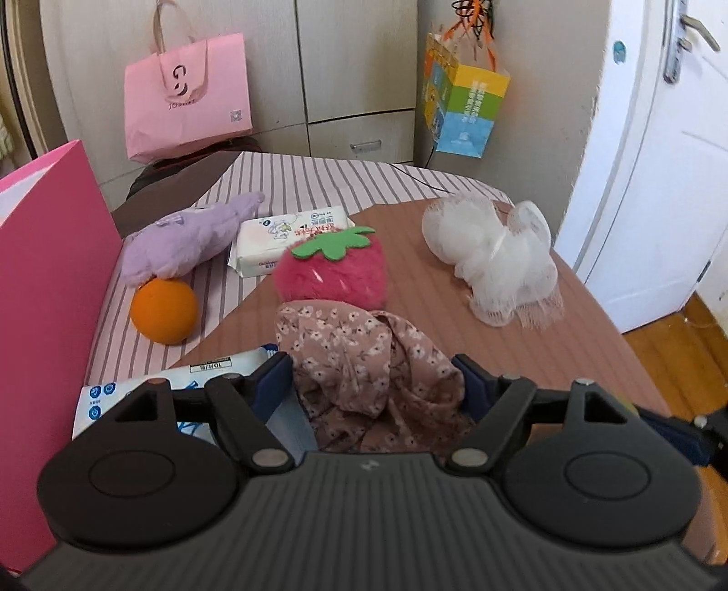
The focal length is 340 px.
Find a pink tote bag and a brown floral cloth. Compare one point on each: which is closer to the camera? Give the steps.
Pink tote bag: at (185, 97), depth ~ 61.1 cm
Brown floral cloth: at (375, 386), depth ~ 12.2 cm
Compare the depths: 12.2 < 61.1
Answer: brown floral cloth
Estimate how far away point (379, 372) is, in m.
0.122
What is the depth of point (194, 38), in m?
0.603
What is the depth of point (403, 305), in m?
0.206
